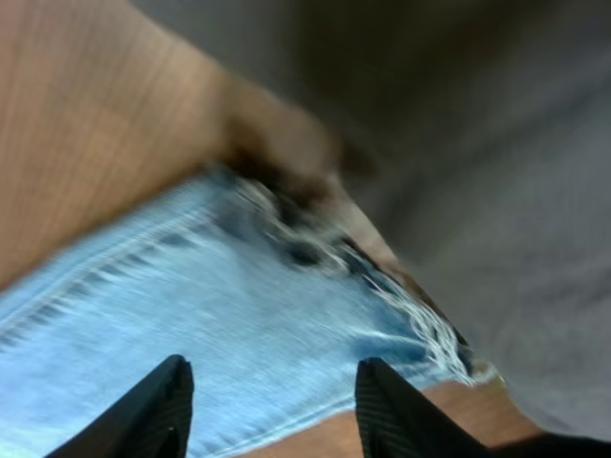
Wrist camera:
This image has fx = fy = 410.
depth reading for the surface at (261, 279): 14.3 centimeters
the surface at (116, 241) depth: 13.5 centimeters
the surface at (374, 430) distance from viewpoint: 8.3 centimeters
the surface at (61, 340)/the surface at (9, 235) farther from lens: the surface at (61, 340)
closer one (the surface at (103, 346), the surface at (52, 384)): the surface at (103, 346)
